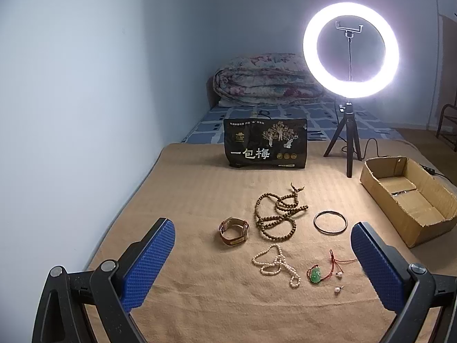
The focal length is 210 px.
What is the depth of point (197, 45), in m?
0.99
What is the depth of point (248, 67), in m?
1.18
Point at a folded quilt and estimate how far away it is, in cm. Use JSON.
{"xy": [263, 81], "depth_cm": 123.8}
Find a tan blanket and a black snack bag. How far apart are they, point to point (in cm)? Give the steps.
Tan blanket: pixel (225, 316), depth ~ 24.8 cm
Black snack bag: pixel (264, 144), depth ~ 59.4 cm
Difference across the image ~ 28.0 cm
Depth difference = 59.4 - 24.8 = 34.6 cm
Total distance = sqrt(difference across the image**2 + depth difference**2) = sqrt(28.0**2 + 34.6**2) = 44.5 cm
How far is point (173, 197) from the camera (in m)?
0.50
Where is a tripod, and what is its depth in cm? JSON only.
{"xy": [349, 137], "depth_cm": 55.8}
